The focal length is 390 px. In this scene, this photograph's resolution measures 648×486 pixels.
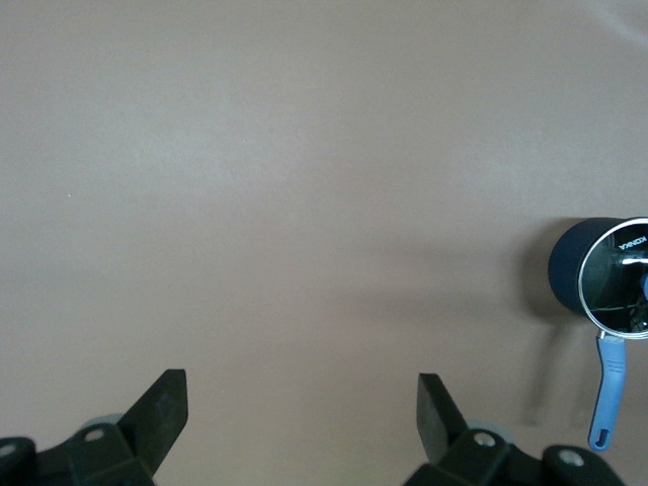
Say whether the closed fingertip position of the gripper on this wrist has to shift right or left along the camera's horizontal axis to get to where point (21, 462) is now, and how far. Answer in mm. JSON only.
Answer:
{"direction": "left", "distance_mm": 63}

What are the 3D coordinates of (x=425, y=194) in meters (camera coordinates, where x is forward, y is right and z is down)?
(0.612, 0.154, -0.082)

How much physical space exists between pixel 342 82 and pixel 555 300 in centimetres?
48.5

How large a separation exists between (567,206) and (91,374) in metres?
0.819

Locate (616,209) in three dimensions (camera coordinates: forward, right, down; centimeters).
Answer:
(61.6, 45.8, -6.1)

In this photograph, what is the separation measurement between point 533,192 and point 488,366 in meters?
0.290

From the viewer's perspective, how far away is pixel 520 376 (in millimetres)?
651

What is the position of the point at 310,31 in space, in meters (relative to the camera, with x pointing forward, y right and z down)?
(0.580, -0.025, -0.321)

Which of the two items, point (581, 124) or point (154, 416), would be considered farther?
point (581, 124)

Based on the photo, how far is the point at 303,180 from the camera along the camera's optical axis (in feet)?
1.994

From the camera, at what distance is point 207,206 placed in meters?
0.612

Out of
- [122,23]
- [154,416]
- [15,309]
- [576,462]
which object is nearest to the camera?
[576,462]

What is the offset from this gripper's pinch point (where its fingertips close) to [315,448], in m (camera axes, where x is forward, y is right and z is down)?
(0.501, -0.010, 0.280)

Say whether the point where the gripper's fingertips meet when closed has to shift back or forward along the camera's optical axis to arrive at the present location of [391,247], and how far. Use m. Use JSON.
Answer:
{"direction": "forward", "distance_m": 0.457}

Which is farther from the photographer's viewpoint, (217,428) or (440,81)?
(217,428)

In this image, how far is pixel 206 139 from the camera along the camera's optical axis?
59.9 centimetres

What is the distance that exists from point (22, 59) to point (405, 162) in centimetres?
59.4

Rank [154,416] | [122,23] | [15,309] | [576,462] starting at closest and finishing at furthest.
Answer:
1. [576,462]
2. [154,416]
3. [122,23]
4. [15,309]

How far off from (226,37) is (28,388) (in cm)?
65.1

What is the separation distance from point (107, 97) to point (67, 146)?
99mm

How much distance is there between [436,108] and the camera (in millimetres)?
596

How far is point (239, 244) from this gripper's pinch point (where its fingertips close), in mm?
478

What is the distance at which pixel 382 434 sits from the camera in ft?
2.174

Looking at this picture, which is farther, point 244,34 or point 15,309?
point 15,309

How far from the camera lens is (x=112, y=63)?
584 mm

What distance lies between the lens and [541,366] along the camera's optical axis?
0.649 meters

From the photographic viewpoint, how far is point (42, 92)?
58.8cm
